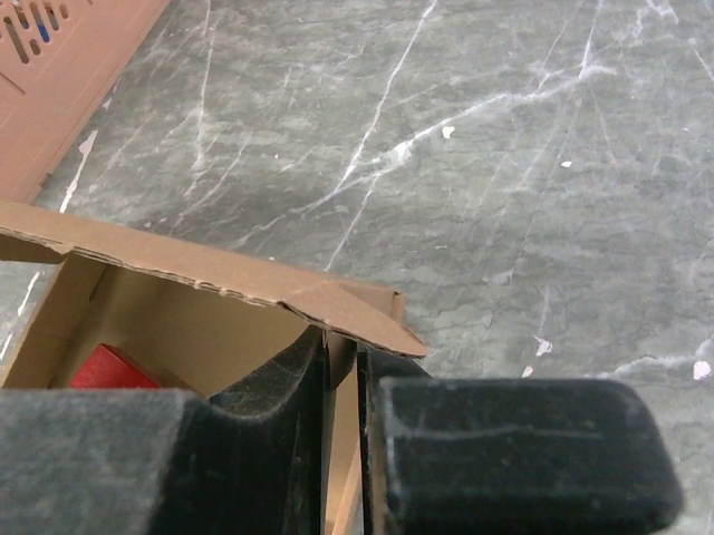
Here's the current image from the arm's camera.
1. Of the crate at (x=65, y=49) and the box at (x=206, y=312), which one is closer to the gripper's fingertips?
The box
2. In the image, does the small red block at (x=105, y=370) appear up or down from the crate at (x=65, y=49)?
Down
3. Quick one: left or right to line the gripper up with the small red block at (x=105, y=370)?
Left
